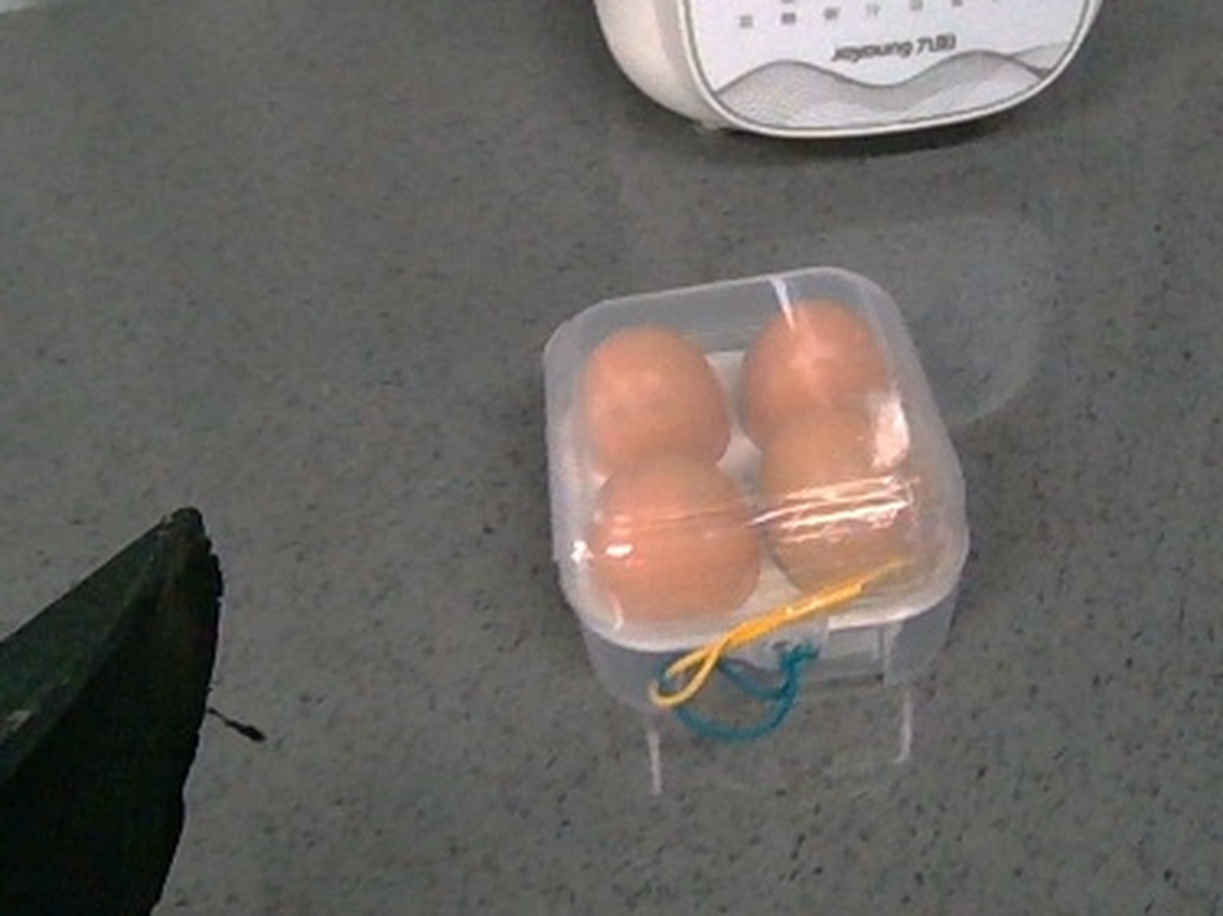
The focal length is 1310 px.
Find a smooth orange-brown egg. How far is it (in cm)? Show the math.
Position in the image: (670, 542)
Opposite edges: (589, 548), (754, 527)
Apparent size = √((754 - 589)² + (548 - 527)²) = 166 px
Actual size ≈ 3.8 cm
Depth = focal length × actual size / apparent size = 1310 × 3.8 / 166 = 30.0 cm
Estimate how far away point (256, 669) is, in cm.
34.7
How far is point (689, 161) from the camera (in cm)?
52.3
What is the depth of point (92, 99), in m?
0.620
